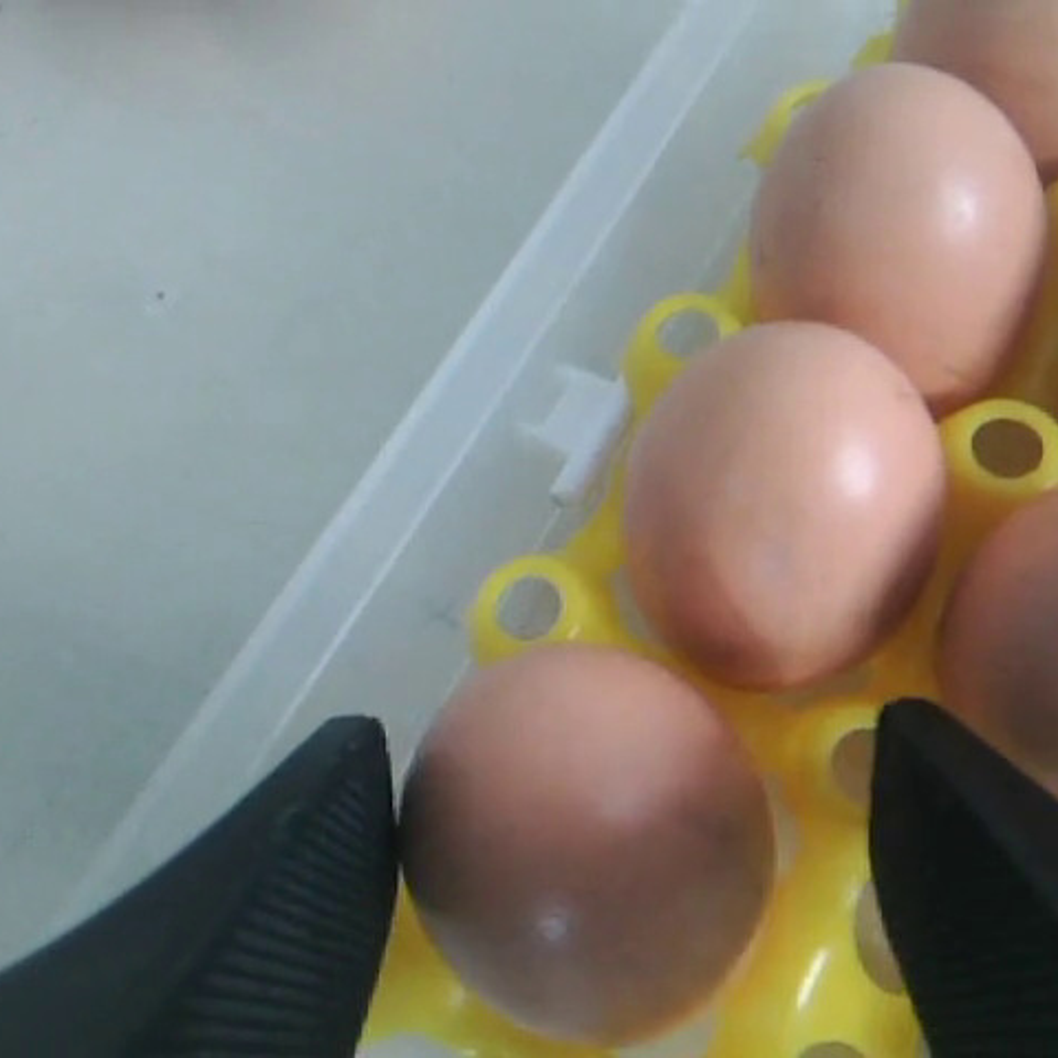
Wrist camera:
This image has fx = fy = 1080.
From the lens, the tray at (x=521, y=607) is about 15.7 centimeters away.
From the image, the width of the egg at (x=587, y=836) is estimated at 4.1 centimeters.
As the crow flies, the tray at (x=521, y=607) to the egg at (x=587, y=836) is 5.2 centimeters.
